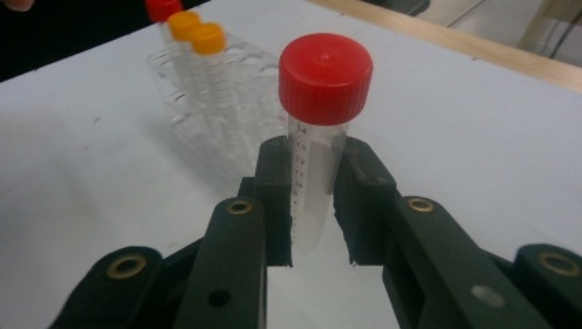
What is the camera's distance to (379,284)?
19.7 centimetres

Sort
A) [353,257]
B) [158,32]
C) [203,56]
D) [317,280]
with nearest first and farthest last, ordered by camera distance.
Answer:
[353,257] < [203,56] < [317,280] < [158,32]

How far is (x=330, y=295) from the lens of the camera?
19.3cm

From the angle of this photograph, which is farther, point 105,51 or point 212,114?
point 105,51

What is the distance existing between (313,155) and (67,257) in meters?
0.228

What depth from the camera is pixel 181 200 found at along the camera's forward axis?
0.245 metres

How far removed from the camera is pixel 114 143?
29.1 cm

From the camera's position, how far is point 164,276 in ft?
0.198

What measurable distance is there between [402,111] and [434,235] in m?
0.269

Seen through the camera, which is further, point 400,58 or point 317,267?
point 400,58

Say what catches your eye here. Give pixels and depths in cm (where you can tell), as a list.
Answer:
- clear rack (258, 102)
- red-capped tube (316, 129): 7.0 cm

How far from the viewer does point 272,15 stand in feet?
1.503

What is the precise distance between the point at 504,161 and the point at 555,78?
0.205 meters

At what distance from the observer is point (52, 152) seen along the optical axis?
0.934ft

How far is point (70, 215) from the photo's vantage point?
23.9 centimetres

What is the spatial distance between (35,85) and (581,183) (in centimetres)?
57.0

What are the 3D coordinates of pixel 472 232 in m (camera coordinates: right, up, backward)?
(0.134, -0.050, -0.219)

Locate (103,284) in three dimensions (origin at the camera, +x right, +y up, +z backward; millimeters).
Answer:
(-34, -22, -53)
